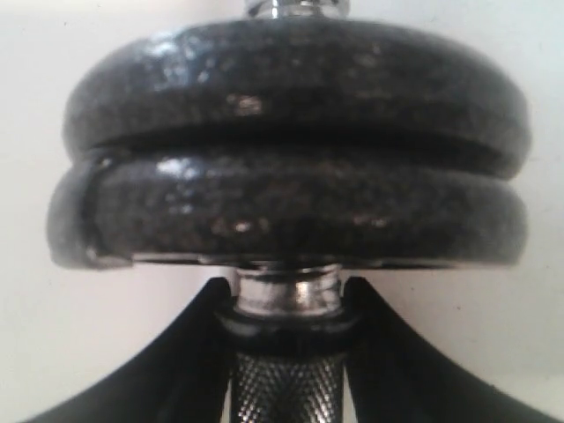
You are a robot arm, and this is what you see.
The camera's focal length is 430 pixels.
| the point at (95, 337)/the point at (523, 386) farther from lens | The point at (95, 337) |
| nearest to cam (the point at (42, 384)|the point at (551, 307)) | The point at (551, 307) |
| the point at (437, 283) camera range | 13 centimetres |
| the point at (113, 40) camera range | 20 centimetres |
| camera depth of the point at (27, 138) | 23 centimetres |
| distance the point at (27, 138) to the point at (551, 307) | 24 centimetres |
